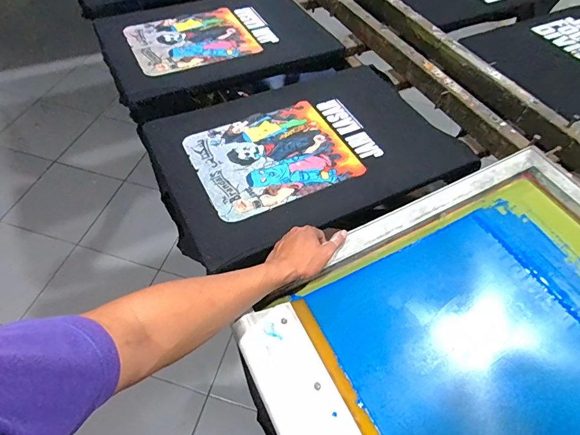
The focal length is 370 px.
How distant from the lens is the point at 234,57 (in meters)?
0.989

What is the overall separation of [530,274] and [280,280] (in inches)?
16.61

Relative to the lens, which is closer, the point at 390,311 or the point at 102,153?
the point at 390,311

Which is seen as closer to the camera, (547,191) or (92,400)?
(92,400)

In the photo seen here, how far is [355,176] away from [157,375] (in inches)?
41.04

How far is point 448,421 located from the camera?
50.8 centimetres

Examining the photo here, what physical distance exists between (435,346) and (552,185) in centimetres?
40.4

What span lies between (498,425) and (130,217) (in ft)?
5.538

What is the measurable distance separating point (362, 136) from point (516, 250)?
384 millimetres

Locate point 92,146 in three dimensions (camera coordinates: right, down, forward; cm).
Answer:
(-108.1, -38.7, 204.7)

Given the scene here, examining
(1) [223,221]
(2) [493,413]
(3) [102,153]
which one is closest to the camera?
(2) [493,413]

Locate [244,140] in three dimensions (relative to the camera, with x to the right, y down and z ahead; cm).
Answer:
(-9.8, -16.6, 81.0)

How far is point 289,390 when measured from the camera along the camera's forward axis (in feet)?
1.597

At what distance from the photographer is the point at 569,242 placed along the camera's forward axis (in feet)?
2.167

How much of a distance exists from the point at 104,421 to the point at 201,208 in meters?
0.983

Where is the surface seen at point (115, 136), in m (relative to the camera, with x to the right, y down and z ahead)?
(-0.965, -0.448, 2.069)

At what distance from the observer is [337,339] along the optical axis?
0.568 metres

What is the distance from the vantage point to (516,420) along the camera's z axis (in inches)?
19.70

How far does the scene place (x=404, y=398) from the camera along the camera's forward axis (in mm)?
523

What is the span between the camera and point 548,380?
527mm

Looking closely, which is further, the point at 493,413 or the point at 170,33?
the point at 170,33

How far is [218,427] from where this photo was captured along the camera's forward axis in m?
1.299

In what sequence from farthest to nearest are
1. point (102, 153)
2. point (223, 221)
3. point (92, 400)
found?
point (102, 153) > point (223, 221) > point (92, 400)
